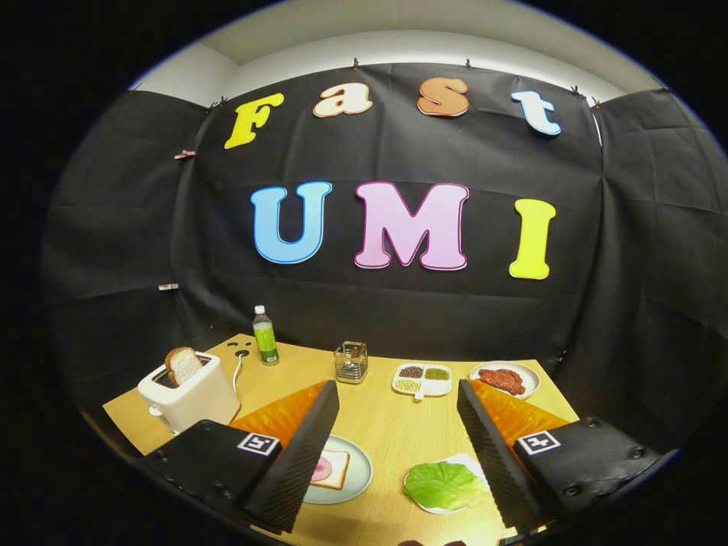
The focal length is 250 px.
Which is closer: the green label @ (265, 335), the white tray @ (469, 463)?
The white tray

Is pixel (221, 326) further away from the camera than pixel (222, 358)?
Yes

Depth reading at pixel (458, 321)? In inches, please. No need to be exact.
30 inches

Which is the more distant of pixel (589, 242) and pixel (438, 426)?
Pixel (589, 242)

What's the z-distance of pixel (303, 214) from the camera? In inches, please. No need to be exact.
32 inches

Estimate the distance from the camera to pixel (381, 107). In inches, please. No need to be exact.
28 inches

Not the pixel distance, the real one: how far is pixel (303, 214) from pixel (458, 321)? In inches, please. No need to be exact.
26 inches

